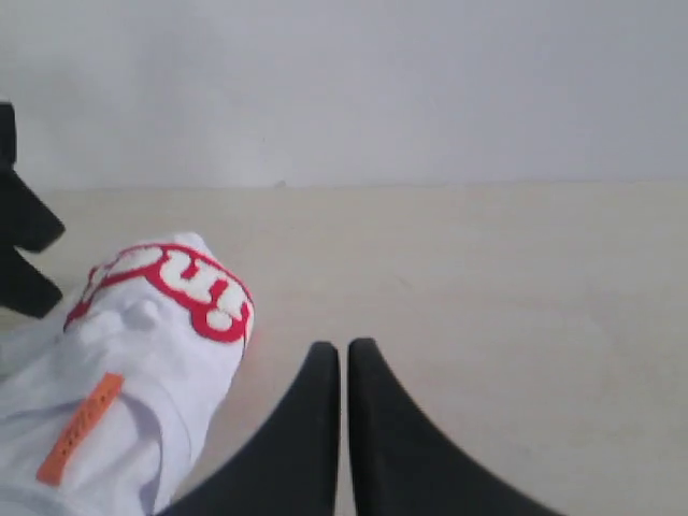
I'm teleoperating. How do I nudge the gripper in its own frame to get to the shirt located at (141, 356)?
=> Move the gripper 125 mm left, 113 mm down and 187 mm forward.
